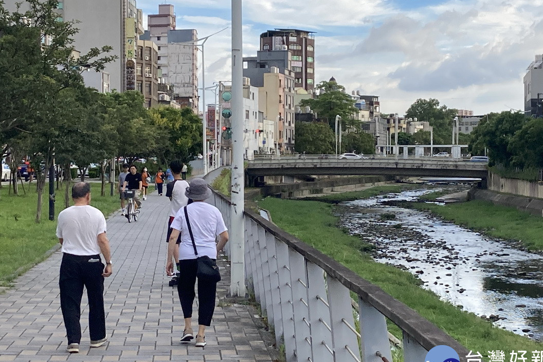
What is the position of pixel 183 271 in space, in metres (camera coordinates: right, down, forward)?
(-0.86, 0.88, 7.83)

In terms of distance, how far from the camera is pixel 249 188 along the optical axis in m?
75.9

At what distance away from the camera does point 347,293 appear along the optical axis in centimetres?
519

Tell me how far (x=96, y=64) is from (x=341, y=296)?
21.3 m

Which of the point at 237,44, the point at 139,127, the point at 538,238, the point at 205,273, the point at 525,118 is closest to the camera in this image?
the point at 205,273

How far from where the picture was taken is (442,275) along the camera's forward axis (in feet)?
96.1

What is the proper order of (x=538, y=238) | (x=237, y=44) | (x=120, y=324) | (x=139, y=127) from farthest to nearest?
(x=139, y=127) > (x=538, y=238) > (x=237, y=44) > (x=120, y=324)

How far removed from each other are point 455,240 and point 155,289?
107 ft

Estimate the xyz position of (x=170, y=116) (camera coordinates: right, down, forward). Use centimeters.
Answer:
(-899, -572, 7185)

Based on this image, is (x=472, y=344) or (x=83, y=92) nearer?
(x=472, y=344)

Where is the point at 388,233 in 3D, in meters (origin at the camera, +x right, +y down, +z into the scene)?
(6.68, 3.00, 45.64)

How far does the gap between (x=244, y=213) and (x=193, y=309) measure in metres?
1.97

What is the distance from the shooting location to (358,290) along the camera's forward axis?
443 cm

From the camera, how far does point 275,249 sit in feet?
27.1

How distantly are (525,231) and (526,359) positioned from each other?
1259 inches

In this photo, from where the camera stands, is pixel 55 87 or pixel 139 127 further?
pixel 139 127

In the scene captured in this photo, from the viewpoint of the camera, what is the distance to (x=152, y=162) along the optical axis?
68.9 meters

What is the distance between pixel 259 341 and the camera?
8.18m

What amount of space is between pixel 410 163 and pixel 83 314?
65.5 meters

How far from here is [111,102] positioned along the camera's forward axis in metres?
47.7

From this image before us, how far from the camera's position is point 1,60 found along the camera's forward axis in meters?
16.3

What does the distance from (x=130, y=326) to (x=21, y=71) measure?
9925mm
